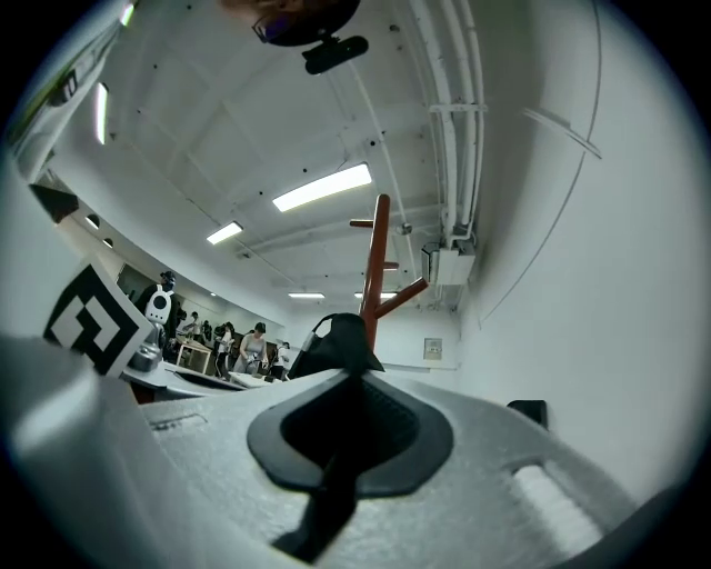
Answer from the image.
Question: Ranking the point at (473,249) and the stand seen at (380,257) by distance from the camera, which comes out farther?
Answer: The point at (473,249)

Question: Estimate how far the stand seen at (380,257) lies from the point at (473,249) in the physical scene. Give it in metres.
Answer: 2.53 m

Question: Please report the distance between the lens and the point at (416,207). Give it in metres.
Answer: 2.27 m

